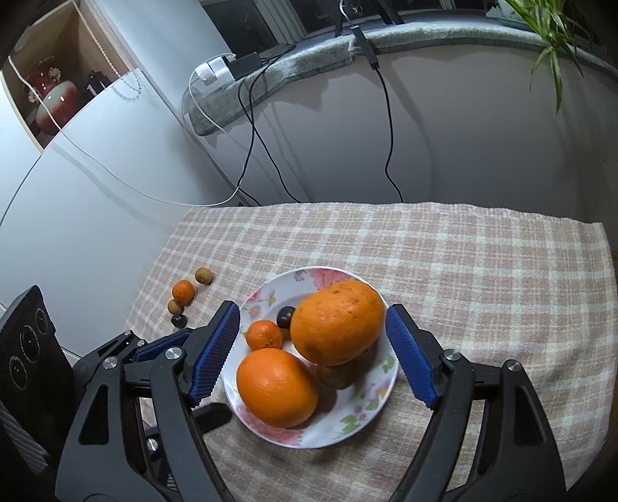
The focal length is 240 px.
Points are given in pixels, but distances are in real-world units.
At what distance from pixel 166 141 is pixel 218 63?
234 mm

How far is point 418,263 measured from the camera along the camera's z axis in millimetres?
233

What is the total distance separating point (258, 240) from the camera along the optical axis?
35.9cm

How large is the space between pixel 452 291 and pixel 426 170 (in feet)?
0.894

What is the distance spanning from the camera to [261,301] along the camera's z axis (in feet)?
0.835

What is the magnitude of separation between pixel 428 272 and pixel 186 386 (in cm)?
22.9

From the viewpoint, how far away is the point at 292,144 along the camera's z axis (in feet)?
1.518

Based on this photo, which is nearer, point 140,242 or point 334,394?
point 334,394

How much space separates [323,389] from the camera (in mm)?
191

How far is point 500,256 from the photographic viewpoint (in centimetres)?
19.1

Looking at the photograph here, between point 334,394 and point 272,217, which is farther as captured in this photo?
point 272,217

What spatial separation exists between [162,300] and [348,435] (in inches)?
15.82

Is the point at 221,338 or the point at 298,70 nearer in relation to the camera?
the point at 221,338

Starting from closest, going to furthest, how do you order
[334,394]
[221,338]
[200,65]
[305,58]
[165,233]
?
[221,338] < [334,394] < [305,58] < [200,65] < [165,233]

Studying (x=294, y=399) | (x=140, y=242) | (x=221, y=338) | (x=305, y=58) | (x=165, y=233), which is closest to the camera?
(x=221, y=338)

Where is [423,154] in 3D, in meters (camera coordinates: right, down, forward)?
(0.197, -0.157, 0.363)

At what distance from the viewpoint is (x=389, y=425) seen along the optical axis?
0.492 feet

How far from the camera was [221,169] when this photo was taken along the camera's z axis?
0.621 m

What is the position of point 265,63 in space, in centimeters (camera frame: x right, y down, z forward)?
(-9.0, -36.4, 37.2)

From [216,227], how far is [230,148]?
0.230 meters

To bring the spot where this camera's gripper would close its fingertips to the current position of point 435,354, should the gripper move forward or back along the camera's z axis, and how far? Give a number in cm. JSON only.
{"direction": "back", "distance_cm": 5.7}

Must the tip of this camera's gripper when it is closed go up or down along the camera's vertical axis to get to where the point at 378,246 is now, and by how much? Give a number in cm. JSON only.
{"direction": "up", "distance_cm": 3.3}

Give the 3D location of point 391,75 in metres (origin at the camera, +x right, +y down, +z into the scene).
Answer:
(0.117, -0.244, 0.267)

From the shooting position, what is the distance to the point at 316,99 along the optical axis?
0.351m

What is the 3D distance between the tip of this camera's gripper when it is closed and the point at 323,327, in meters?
0.026

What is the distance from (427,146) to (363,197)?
197 mm

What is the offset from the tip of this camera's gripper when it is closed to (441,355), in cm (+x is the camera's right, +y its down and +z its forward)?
(4.7, 0.4, -5.9)
